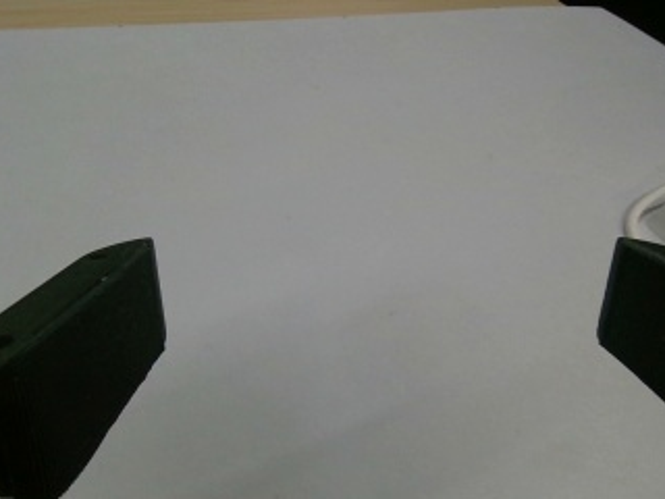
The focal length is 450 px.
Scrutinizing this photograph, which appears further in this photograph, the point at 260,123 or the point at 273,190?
the point at 260,123

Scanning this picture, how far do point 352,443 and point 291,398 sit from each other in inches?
1.21

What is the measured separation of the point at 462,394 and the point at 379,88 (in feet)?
0.802

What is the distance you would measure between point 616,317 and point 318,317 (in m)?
0.142

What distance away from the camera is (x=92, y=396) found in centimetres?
7.0

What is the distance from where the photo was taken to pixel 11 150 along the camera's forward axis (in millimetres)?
252

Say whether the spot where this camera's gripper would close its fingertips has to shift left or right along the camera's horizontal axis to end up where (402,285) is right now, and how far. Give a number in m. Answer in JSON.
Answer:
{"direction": "right", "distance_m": 0.022}

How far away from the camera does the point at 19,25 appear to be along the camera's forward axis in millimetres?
327

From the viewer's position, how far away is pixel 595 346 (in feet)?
0.750

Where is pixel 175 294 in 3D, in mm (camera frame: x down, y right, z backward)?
(21, -72, -212)

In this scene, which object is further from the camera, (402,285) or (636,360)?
(402,285)

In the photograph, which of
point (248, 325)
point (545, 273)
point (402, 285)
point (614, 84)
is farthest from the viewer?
point (614, 84)

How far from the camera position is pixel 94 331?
7.1 centimetres

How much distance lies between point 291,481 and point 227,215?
0.449 ft

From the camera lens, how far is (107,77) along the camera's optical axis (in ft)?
1.001

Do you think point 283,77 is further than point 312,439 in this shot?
Yes

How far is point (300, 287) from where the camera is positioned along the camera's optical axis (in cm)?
22.5

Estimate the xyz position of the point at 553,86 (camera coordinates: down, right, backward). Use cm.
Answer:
(-15.1, 20.5, -40.6)

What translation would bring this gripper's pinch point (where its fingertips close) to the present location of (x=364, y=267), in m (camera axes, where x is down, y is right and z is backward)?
(0.007, 0.003, -0.128)

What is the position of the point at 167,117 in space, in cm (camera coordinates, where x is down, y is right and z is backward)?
(-8.4, -10.5, -29.0)

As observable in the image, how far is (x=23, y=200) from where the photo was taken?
0.232m

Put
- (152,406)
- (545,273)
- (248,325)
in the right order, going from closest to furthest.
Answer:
1. (152,406)
2. (248,325)
3. (545,273)

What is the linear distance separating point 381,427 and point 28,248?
181 mm

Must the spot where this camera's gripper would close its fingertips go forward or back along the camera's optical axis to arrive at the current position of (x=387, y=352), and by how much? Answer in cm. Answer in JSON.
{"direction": "forward", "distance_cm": 9.8}

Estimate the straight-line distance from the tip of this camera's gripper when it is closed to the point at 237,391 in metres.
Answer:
0.110

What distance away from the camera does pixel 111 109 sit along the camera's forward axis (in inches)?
11.27

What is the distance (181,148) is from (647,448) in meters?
0.288
